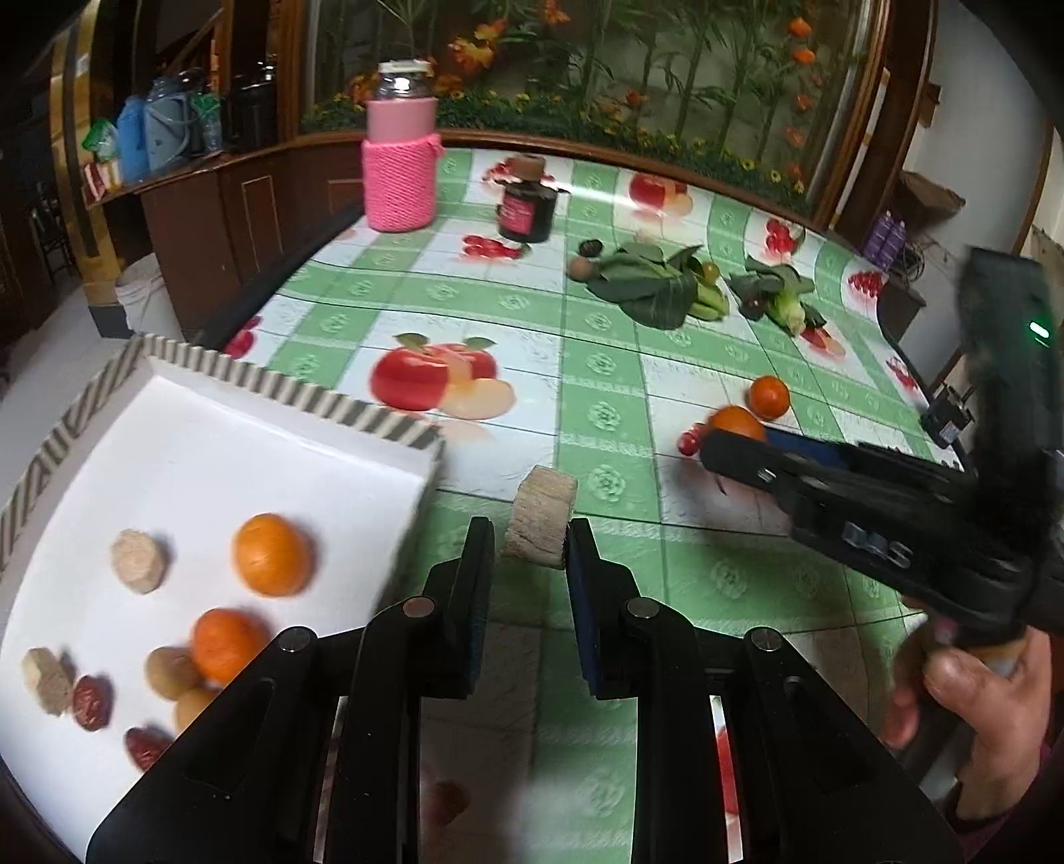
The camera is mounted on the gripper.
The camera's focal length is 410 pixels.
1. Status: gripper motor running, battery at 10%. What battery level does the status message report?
10%
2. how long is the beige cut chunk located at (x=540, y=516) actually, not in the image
~1.1 inches
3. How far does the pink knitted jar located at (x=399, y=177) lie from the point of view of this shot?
~12.9 inches
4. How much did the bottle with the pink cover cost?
Can't tell from the photo.
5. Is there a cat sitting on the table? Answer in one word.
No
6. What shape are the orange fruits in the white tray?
The orange fruits are round.
